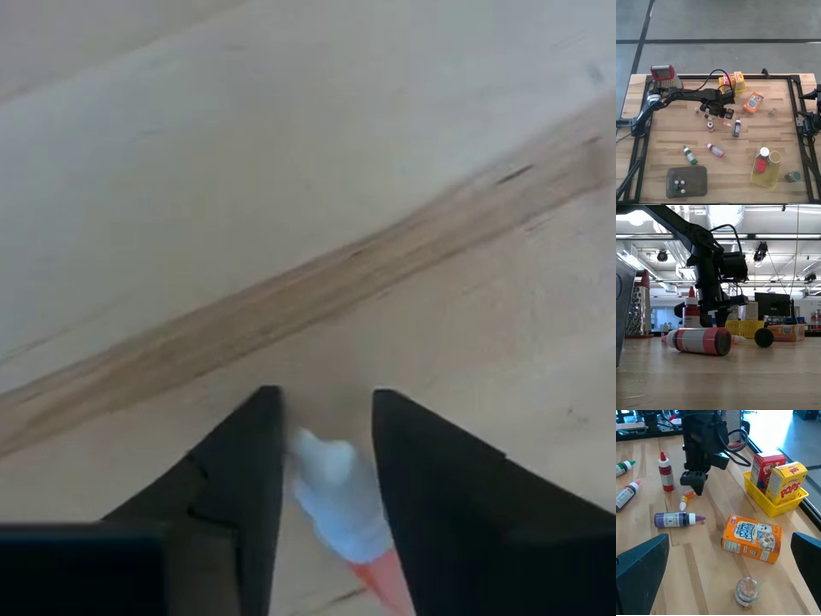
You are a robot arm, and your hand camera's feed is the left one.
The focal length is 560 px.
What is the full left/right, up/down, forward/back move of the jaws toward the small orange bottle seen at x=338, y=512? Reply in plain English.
1 mm to the right, 16 mm down and 11 mm back from the fingertips.
